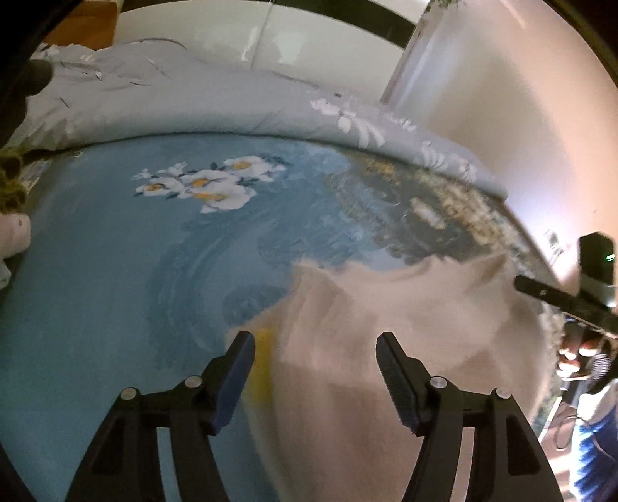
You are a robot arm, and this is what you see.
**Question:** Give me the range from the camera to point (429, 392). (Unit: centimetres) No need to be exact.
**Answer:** 7 cm

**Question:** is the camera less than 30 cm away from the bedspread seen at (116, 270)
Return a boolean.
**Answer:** True

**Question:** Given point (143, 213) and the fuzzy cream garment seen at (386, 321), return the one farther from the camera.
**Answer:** Point (143, 213)

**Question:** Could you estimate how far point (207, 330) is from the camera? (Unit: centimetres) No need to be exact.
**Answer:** 17 cm

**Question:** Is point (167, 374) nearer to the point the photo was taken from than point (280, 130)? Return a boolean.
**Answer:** True

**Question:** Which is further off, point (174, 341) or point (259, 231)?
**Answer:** Point (259, 231)

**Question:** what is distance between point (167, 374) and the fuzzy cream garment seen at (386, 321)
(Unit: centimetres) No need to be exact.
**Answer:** 17 cm

